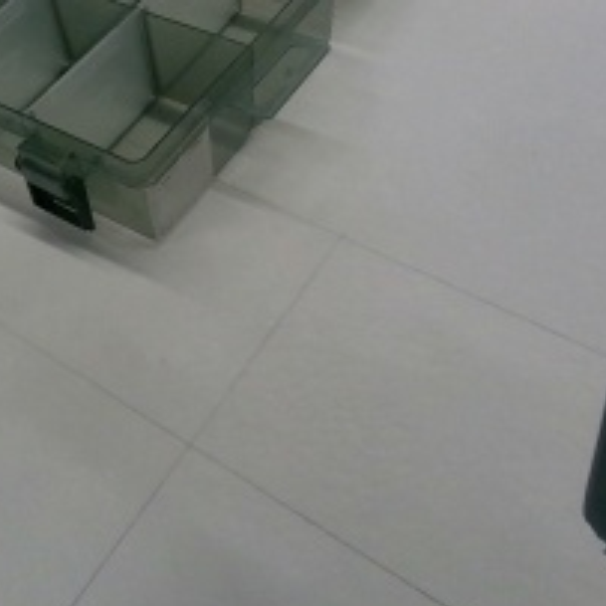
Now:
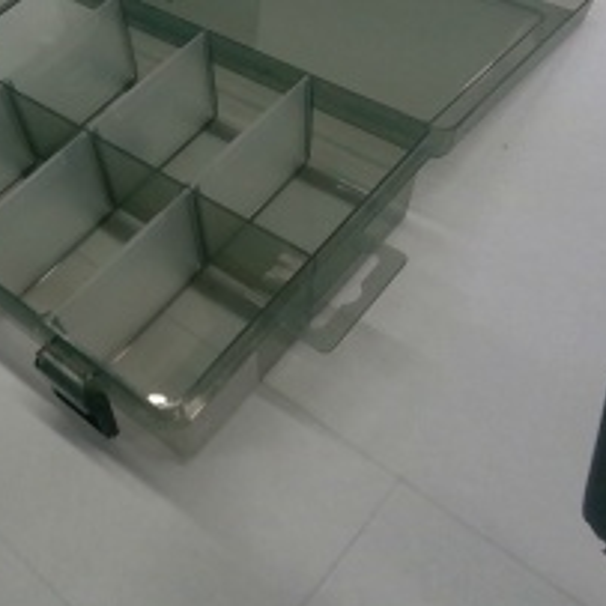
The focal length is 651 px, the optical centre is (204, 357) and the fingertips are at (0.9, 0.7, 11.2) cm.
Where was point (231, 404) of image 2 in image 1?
[191, 194]
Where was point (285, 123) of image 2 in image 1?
out of view
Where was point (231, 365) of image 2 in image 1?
[186, 136]
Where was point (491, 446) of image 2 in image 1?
[415, 205]
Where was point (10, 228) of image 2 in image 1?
out of view
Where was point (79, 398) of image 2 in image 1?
[56, 182]
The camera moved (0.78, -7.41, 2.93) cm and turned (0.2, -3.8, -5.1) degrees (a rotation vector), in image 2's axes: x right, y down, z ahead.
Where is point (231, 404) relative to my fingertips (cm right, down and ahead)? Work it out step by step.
Match in image 1: (191, 194)
Lens distortion: small
With the camera's turn undone = (191, 194) rotated by (-0.2, 3.8, 5.1) degrees = (249, 198)
Parallax in y = 198 - 404 = -206 px
Pixels from centre = 198 - 357 = -159 px
Depth = (focal length · move down - pixels from centre · move ahead) / parallax = (651 · (-7.41) - (-159) · 2.93) / (-206) = (-4823.91 - (-465.87)) / (-206) = -4358.04 / (-206) = 21.2 cm
Right of the camera = (x - centre x) · depth / focal length = (231 - 204) · 21.2 / 651 = 0.9 cm
Down from the camera = (y - centre y) · depth / focal length = (404 - 357) · 21.2 / 651 = 1.5 cm
From the fingertips = (right, down, depth) - fingertips = (0.9, 1.5, 21.2) - (0.9, 0.7, 11.2) = (0.0, 0.8, 10.0) cm
If I closed now, would that point be between the fingertips? no
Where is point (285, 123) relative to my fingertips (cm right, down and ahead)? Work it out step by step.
Match in image 1: out of view, so can't triangulate
Depth by eye ≈ 23.2 cm
Right of the camera = (x - centre x) · depth / focal length = (285 - 204) · 23.2 / 651 = 2.9 cm
Down from the camera = (y - centre y) · depth / focal length = (123 - 357) · 23.2 / 651 = -8.3 cm
From the fingertips = (right, down, depth) - fingertips = (2.9, -8.3, 23.2) - (0.9, 0.7, 11.2) = (2.0, -9.0, 12.0) cm
If I closed now, would that point be between the fingertips? no
